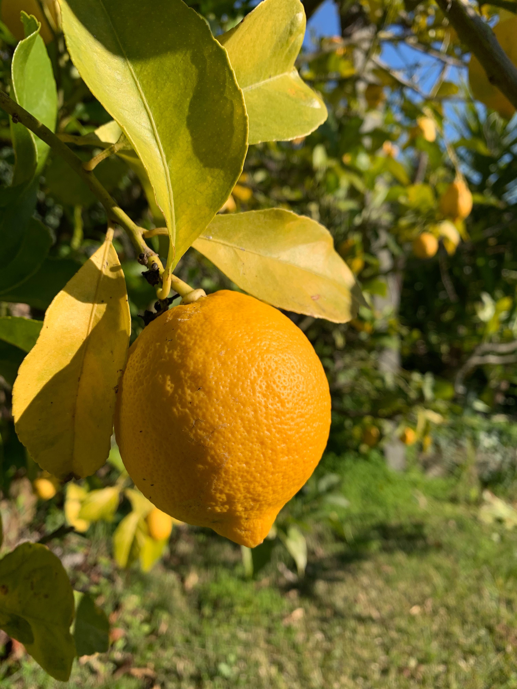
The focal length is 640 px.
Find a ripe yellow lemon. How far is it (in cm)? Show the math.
Location: (222, 414)
Endpoints: (222, 290), (222, 534)
Size in the image = 534 - 290 = 244 px
Real size ≈ 8.0 cm
Distance from the camera = focal length × real size / size in the image = 640 × 8.0 / 244 = 21.0 cm
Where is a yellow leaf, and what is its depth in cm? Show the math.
Location: (76, 371)
Endpoints: (52, 472), (105, 240)
Size in the image = √((105 - 52)² + (472 - 240)²) = 238 px
Real size ≈ 7.8 cm
Distance from the camera = focal length × real size / size in the image = 640 × 7.8 / 238 = 21.0 cm
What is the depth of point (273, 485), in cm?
21.5
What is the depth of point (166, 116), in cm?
19.0
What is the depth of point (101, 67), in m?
0.182
